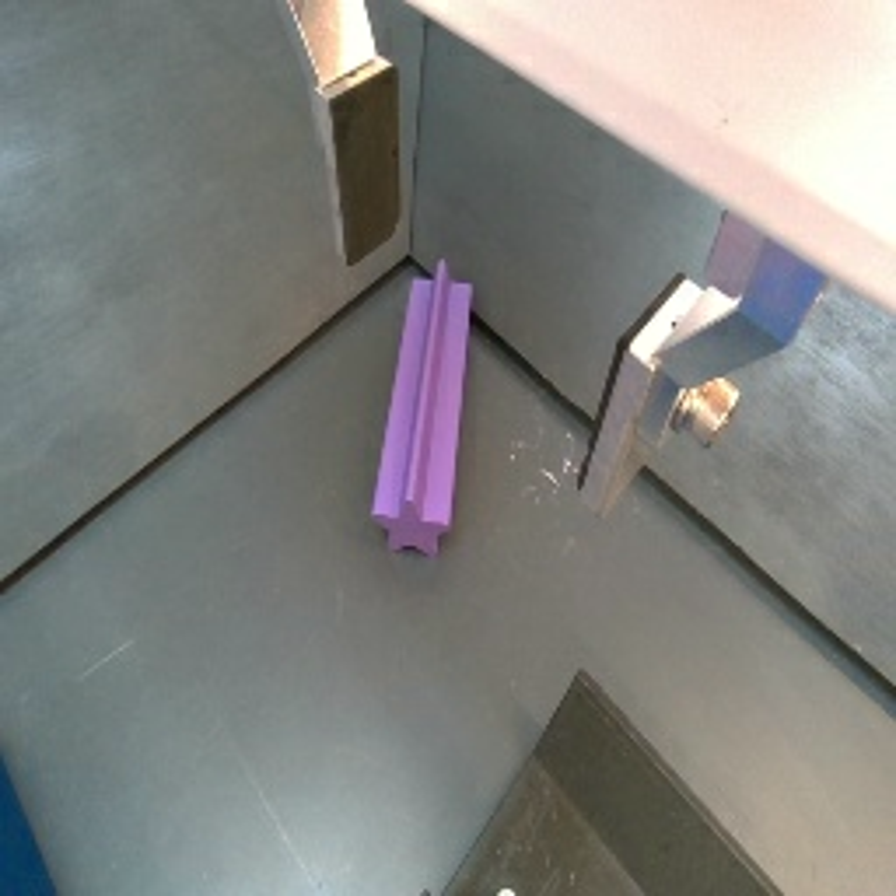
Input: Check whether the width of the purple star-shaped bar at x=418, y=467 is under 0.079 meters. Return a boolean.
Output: True
